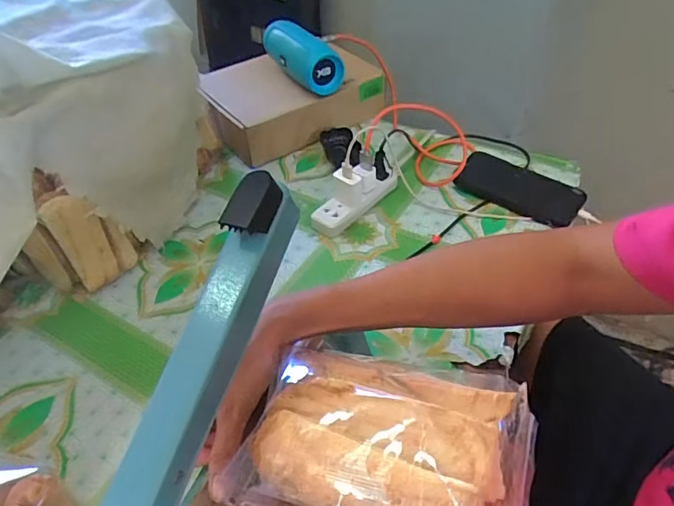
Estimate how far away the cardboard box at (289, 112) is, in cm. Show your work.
Edges: (218, 133), (381, 70)
Physical span ~ 27.9 cm
Span in the image = sqrt((381 - 218)**2 + (133 - 70)**2) = 175 px
Focal length ~ 490 px
Depth = focal length * physical span / span in the image = 490 * 27.9 / 175 = 78.1 cm
